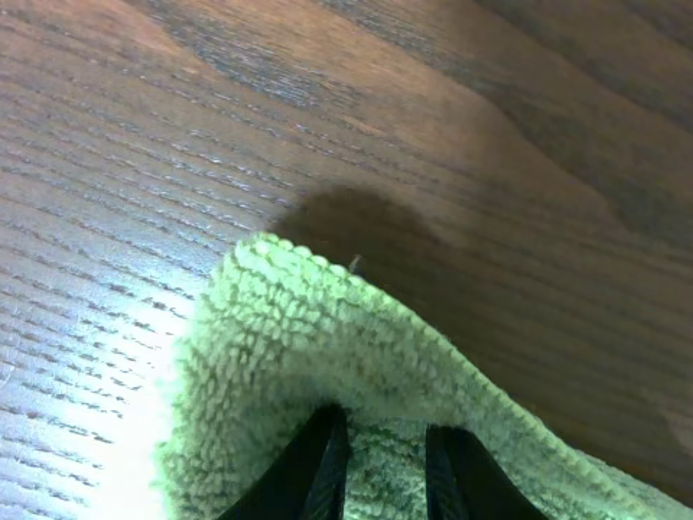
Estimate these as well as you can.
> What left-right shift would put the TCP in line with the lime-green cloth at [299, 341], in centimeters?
left: 1.5 cm
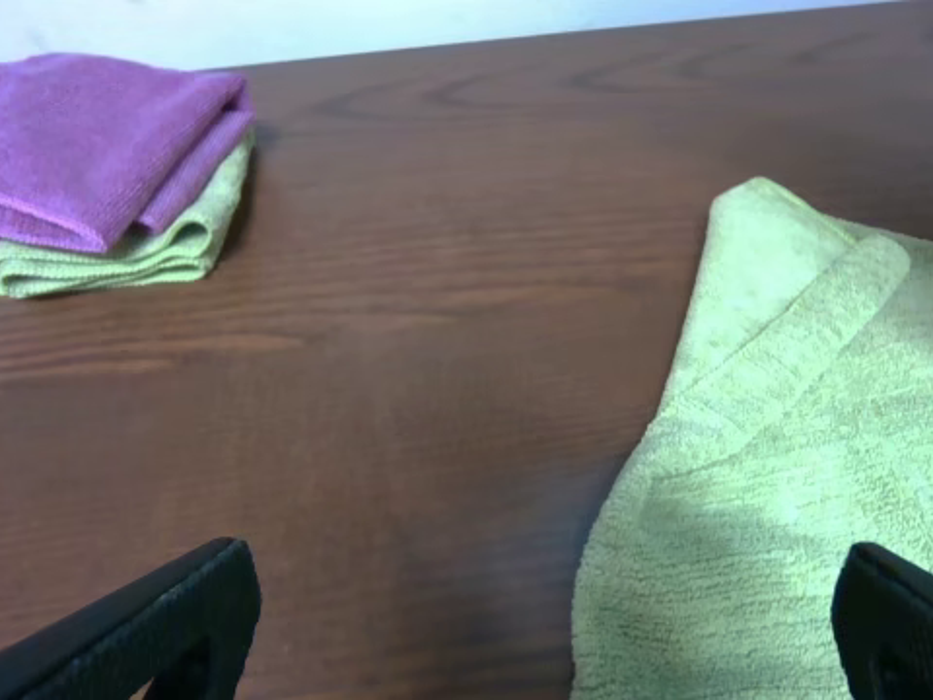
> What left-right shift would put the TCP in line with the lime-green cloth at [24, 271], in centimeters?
left: 26.0 cm
